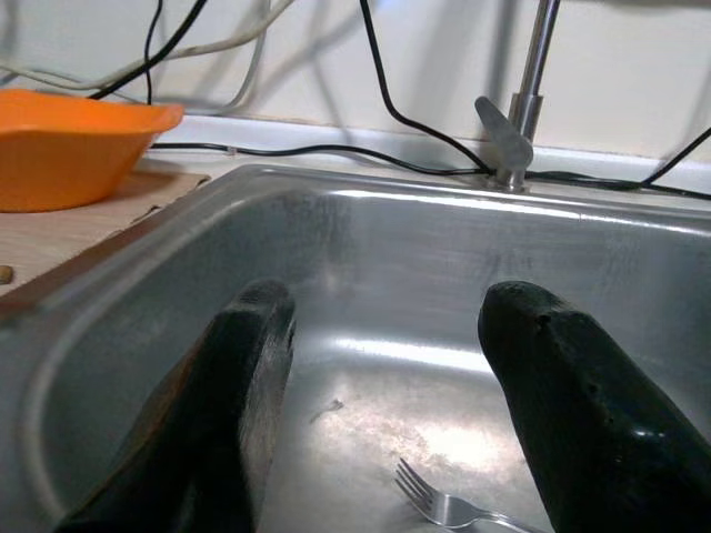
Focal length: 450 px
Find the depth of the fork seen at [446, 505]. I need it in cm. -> 32.1 centimeters
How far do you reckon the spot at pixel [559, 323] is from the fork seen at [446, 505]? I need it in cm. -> 29.9 centimeters
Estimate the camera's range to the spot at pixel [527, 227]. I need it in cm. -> 41.0 centimeters
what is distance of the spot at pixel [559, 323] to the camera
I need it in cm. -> 7.4 centimeters
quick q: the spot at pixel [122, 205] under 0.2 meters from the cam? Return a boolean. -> false
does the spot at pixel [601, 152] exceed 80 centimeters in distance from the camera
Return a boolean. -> false
